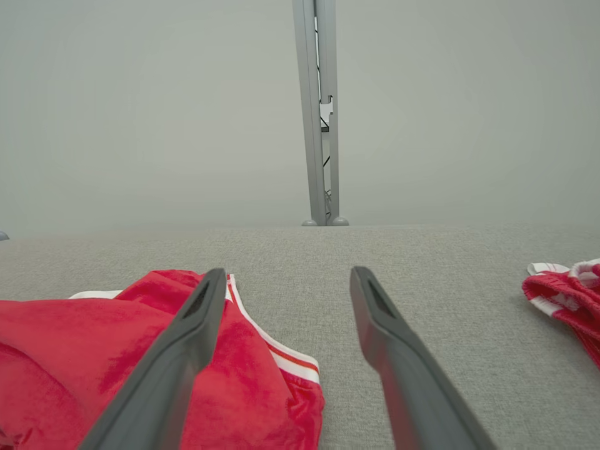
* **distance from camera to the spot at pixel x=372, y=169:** 67 cm.
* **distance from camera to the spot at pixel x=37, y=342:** 18 cm.
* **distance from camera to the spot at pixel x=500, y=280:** 29 cm.
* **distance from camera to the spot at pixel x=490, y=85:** 57 cm.
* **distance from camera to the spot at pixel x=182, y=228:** 79 cm.
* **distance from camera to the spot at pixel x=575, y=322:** 21 cm.
